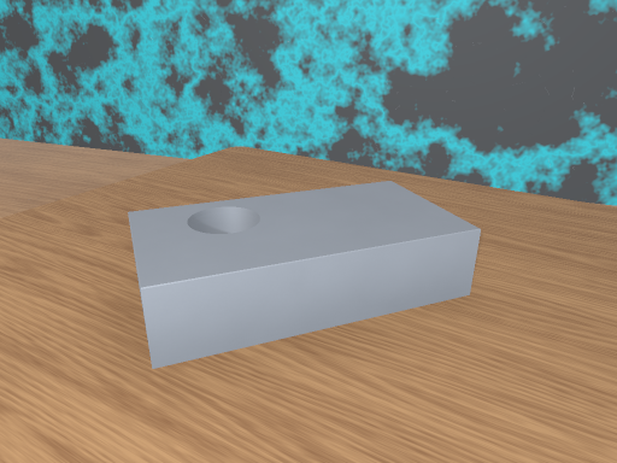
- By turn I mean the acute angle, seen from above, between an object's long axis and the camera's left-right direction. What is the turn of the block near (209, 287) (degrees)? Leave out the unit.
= 22
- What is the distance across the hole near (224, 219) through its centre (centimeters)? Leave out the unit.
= 4.0
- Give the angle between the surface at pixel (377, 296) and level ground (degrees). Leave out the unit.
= 90
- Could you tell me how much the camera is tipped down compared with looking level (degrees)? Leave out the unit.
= 24
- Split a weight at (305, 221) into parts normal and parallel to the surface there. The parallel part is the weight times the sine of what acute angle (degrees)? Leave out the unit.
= 0
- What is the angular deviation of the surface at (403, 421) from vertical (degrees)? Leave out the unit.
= 90
